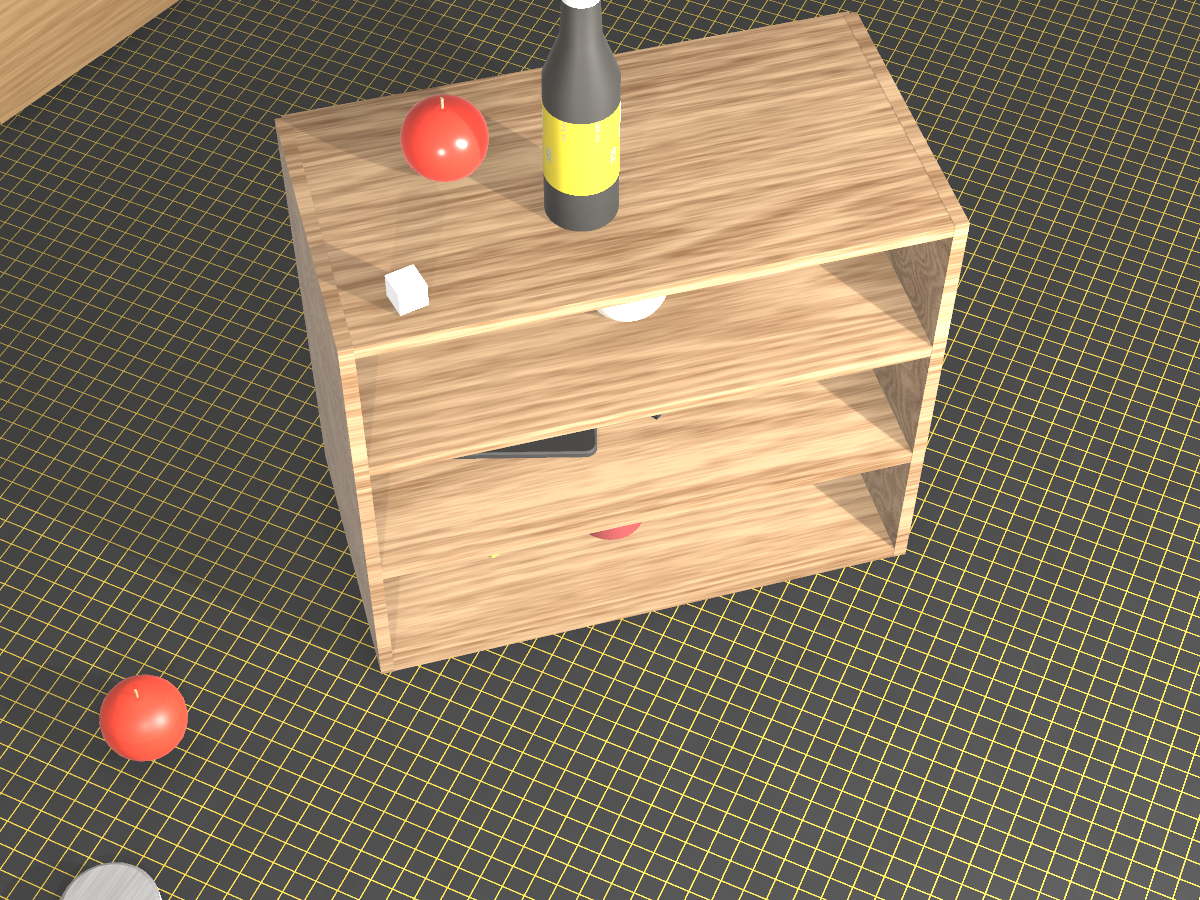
Say the depth of the block at (406, 290). Measure in m. 1.66
How far away does the spot at pixel (246, 482) sit from the point where this was shot? Measure in m. 2.14
i need the depth for the spot at pixel (542, 363)
Measure in m. 1.84
Which is closer: the spot at pixel (491, 280), the spot at pixel (969, 205)? spot at pixel (491, 280)
For my depth test, please say which of the spot at pixel (1131, 82) and the spot at pixel (598, 579) is the farther object. spot at pixel (1131, 82)
Can you tell how far the spot at pixel (287, 239) is from the camera? Measure in m. 2.34
